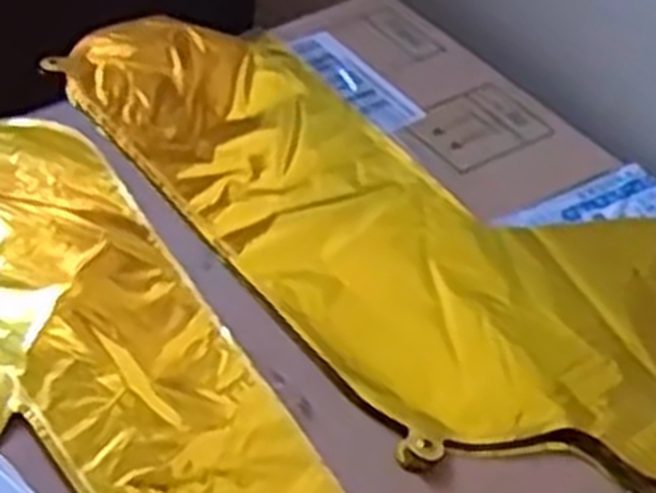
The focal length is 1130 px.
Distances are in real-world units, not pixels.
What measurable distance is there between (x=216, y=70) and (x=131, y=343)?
24.1cm

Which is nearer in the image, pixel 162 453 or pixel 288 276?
pixel 162 453

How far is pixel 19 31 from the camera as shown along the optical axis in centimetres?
106.9

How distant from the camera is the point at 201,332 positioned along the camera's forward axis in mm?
539

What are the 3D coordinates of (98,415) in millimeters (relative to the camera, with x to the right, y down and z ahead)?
(-103, 75, 497)

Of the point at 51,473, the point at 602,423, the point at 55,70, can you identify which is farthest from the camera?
the point at 55,70

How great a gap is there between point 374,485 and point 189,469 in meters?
0.081

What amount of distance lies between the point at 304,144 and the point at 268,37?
12.0 centimetres

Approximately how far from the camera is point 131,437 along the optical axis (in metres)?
0.490

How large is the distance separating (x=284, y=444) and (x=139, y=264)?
0.134 metres

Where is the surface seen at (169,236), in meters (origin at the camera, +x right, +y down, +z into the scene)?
(-0.083, -0.005, 0.597)

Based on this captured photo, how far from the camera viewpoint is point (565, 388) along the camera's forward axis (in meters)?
0.542

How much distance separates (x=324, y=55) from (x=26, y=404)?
330 millimetres

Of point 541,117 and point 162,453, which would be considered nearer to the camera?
point 162,453

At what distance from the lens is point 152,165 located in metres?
0.636

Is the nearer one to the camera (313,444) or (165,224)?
(313,444)

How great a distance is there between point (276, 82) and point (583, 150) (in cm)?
18.6

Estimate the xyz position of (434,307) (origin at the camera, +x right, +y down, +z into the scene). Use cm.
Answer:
(5.2, 3.0, 57.2)

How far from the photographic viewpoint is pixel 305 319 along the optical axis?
0.554 metres

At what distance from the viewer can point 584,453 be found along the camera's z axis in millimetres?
524

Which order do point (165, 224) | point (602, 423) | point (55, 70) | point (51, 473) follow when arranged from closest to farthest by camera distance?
point (51, 473) < point (602, 423) < point (165, 224) < point (55, 70)

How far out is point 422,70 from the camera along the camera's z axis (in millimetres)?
737

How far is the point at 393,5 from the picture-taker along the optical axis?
0.794m
